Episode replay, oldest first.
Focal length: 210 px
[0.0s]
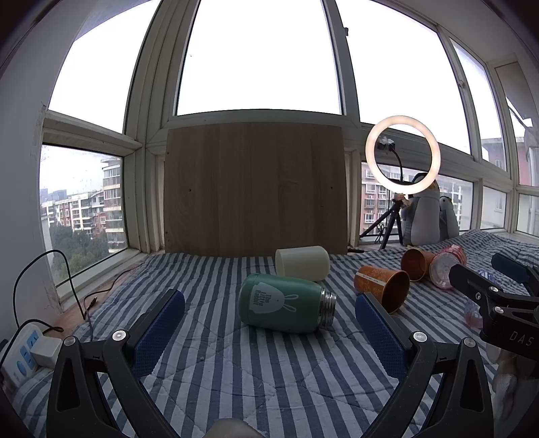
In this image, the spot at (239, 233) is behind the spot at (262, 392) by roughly 421mm.
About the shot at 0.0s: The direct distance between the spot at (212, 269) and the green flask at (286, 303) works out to 279mm.
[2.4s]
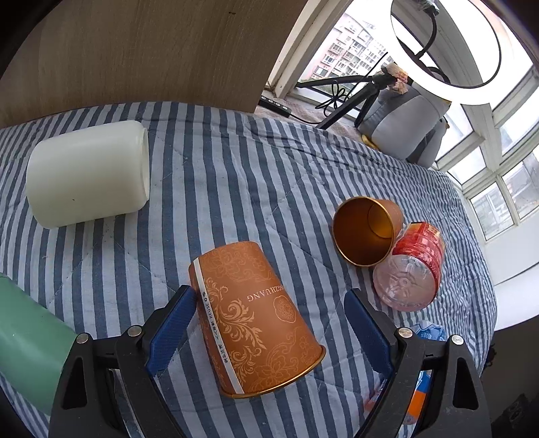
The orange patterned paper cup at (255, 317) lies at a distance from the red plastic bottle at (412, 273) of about 171mm.
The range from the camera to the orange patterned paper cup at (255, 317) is 98mm.
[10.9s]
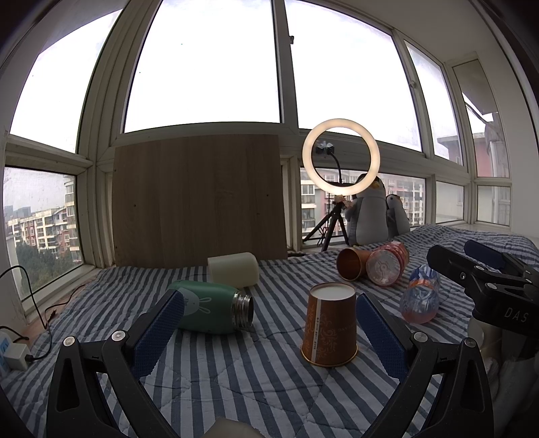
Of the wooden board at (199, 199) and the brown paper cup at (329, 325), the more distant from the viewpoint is the wooden board.
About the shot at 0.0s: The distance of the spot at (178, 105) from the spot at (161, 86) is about 106mm.
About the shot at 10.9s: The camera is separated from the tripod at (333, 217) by 676mm.
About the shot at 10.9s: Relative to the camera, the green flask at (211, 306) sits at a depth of 249mm.
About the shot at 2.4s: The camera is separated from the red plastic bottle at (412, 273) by 174mm.
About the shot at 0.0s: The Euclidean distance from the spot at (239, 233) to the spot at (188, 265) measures 169mm.
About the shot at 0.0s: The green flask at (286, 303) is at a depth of 240mm.
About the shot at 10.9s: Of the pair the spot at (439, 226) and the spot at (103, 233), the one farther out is the spot at (439, 226).
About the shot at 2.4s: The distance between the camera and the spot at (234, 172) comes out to 206mm.
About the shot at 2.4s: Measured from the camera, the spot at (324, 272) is 202mm away.
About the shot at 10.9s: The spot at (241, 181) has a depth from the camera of 606mm.
